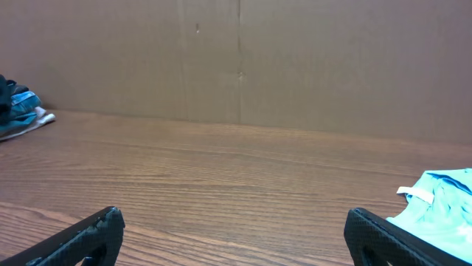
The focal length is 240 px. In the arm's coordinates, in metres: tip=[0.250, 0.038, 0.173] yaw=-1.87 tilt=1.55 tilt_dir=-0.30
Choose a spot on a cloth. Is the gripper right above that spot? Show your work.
Cloth: pixel (438, 221)
Going straight down, the gripper lands: below the image
Offset right in the image ≈ 0.284 m
Offset up in the image ≈ 0.175 m
Image right, in the arm's axes = (cos(yaw), sin(yaw)) = (cos(-1.87), sin(-1.87)) = (-0.295, -0.956)
Image up, in the arm's axes = (-sin(yaw), cos(yaw)) = (0.956, -0.295)
Move = offset right × image right + offset up × image up = 0.284 × (-0.295, -0.956) + 0.175 × (0.956, -0.295) = (0.084, -0.323) m
Target = tip + move = (0.250, 0.038) + (0.084, -0.323) = (0.334, -0.285) m
Length of the move = √(0.084² + (-0.323)²) = 0.334 m
Lined up (within 0.02 m)? 0.334 ≥ 0.02, so no
